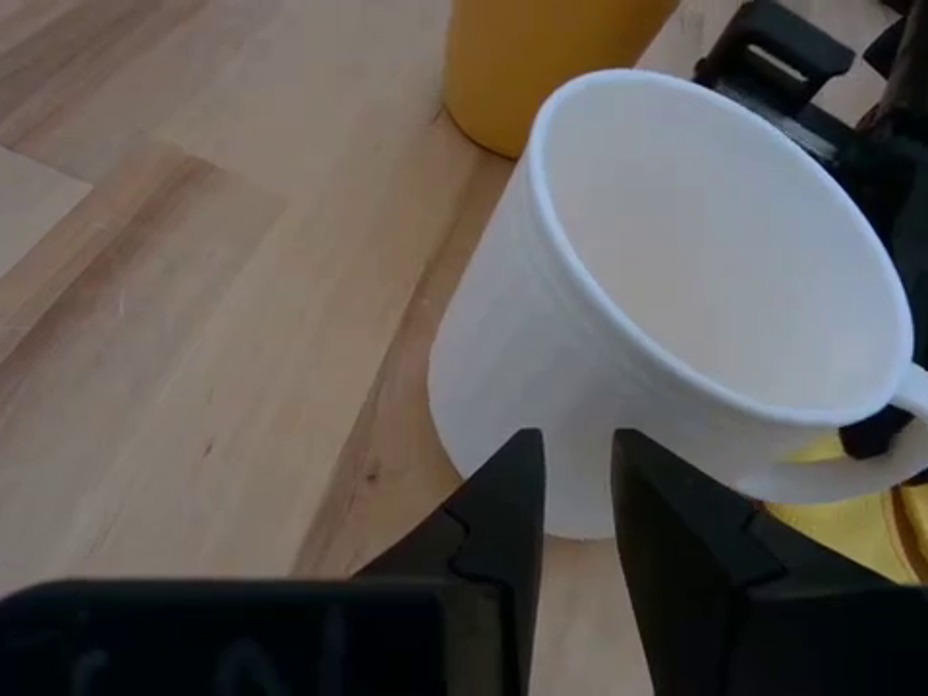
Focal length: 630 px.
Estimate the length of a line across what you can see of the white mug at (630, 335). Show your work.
Physical size ≈ 11.0 cm
Edges: (440, 433), (861, 217)
Size in the image = √((861 - 440)² + (433 - 217)²) = 473 px
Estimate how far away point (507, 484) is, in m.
0.081
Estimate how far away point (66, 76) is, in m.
0.191
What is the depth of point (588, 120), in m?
0.130
